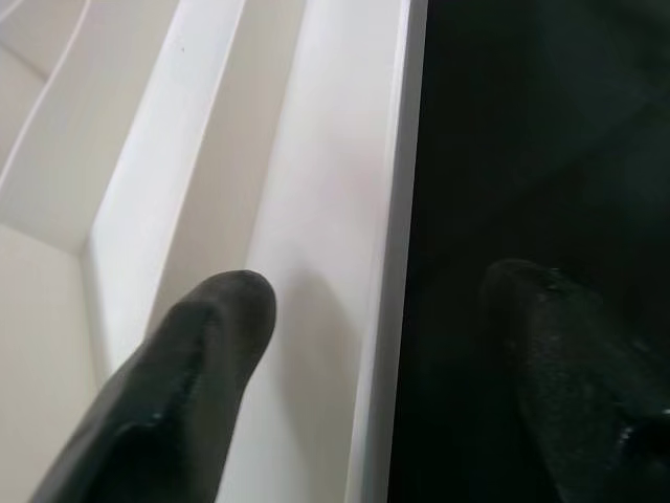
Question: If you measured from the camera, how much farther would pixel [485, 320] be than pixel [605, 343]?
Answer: Just about 3.3 cm.

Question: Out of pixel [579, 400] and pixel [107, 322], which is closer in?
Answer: Pixel [579, 400] is closer to the camera.

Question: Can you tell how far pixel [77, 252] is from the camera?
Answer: About 19.7 cm.

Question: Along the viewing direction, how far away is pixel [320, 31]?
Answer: Around 17.4 cm.

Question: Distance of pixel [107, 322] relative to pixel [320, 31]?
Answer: Just about 14.2 cm.

